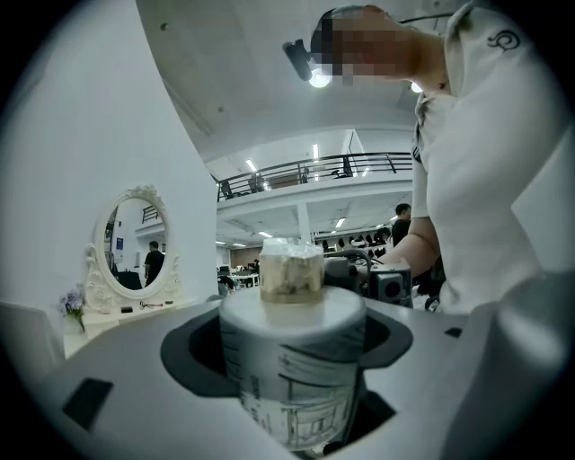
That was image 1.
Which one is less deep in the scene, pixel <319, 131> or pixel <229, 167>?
Pixel <319, 131>.

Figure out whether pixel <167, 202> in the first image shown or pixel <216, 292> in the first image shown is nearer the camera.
Pixel <167, 202> in the first image shown.

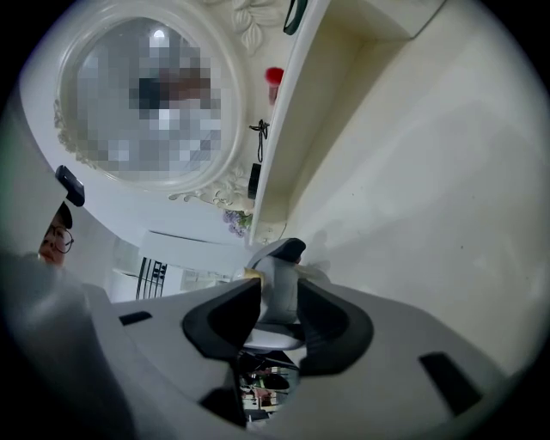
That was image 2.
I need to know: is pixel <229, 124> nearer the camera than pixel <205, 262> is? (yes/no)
Yes.

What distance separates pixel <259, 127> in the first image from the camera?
Approx. 3.81 m.

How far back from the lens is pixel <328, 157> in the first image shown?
Approx. 3.62 m.

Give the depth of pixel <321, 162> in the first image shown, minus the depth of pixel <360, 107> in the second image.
3.63 m.

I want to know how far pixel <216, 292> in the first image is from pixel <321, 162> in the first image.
Approx. 4.03 m.

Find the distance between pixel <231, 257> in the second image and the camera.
Approx. 1.08 m.

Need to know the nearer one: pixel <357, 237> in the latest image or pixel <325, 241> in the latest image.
Pixel <357, 237> in the latest image.

